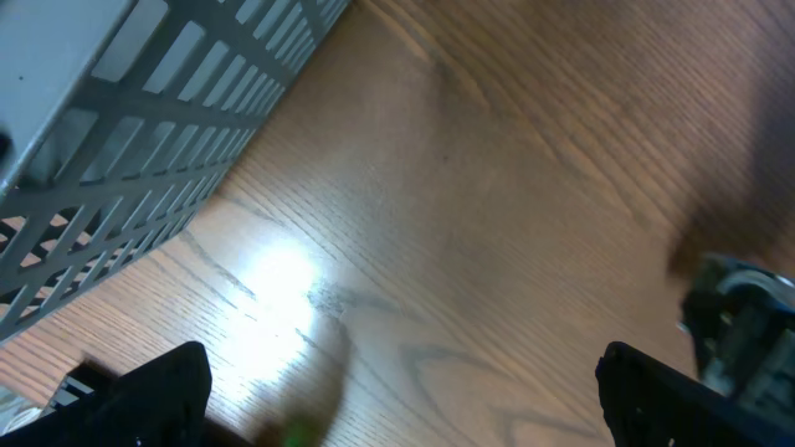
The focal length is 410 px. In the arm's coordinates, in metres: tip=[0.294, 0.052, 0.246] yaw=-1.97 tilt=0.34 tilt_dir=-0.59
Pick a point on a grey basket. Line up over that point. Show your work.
Grey basket: at (128, 143)
Going straight down, the gripper lands at: (379, 226)
Offset right in the picture: about -0.093 m
Offset up in the picture: about 0.056 m
Picture right, in the arm's axes = (cos(yaw), sin(yaw)) = (cos(-1.97), sin(-1.97)) = (-0.389, -0.921)
Picture up, in the arm's axes = (-sin(yaw), cos(yaw)) = (0.921, -0.389)
Move = offset right * picture right + offset up * picture up = -0.093 * (-0.389, -0.921) + 0.056 * (0.921, -0.389) = (0.088, 0.064) m
New position = tip + move = (0.294, 0.052) + (0.088, 0.064) = (0.382, 0.116) m
Length of the move = sqrt(0.088^2 + 0.064^2) = 0.109 m
Already lined up (within 0.02 m)? 0.109 >= 0.02, so no
